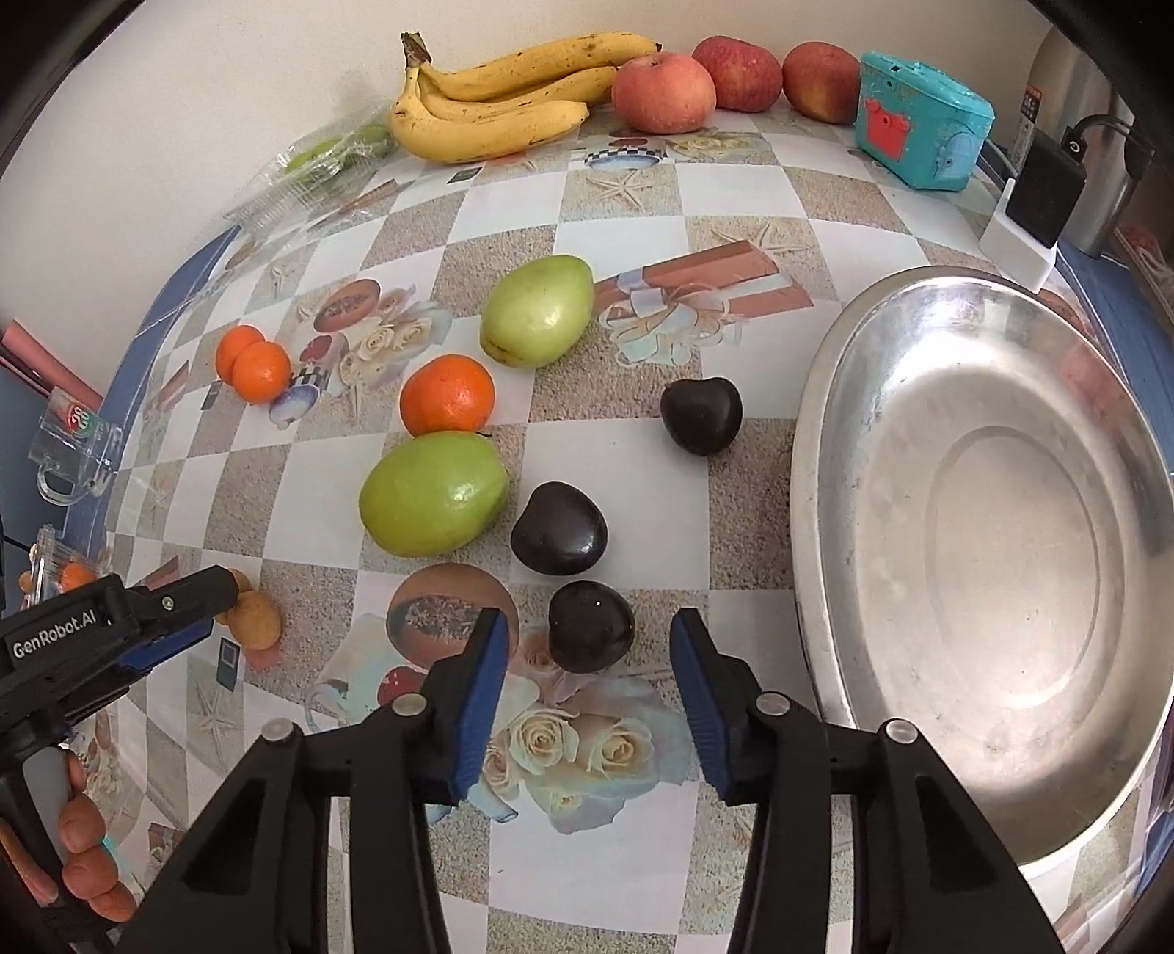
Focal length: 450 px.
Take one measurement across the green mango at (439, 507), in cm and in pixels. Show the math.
Real size: about 3.7 cm
Edge pixels: (407, 441), (458, 547)
Size in pixels = sqrt((458 - 407)^2 + (547 - 441)^2) = 118 px
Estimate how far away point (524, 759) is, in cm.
12.5
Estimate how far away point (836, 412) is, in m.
0.118
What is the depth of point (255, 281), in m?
0.268
